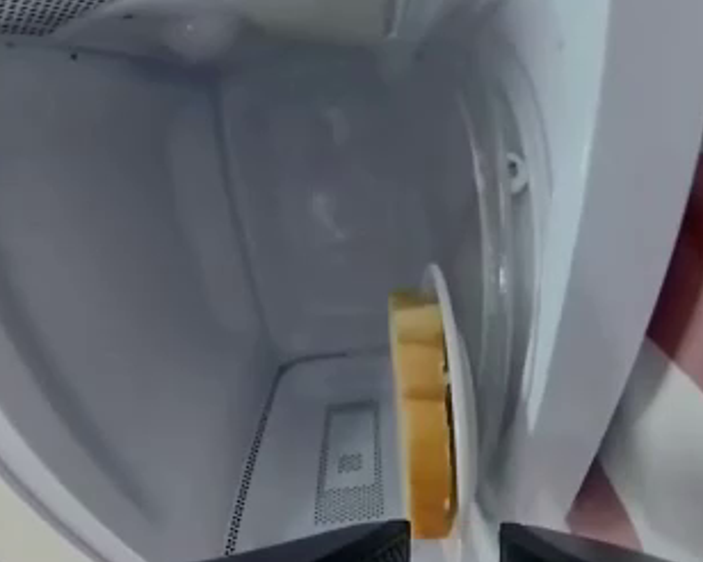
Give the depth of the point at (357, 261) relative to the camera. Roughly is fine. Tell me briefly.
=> Maybe 344 mm.
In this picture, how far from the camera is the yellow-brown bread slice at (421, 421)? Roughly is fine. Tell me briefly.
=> Close to 124 mm.
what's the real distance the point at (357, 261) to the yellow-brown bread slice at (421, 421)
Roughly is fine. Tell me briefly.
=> About 233 mm apart.
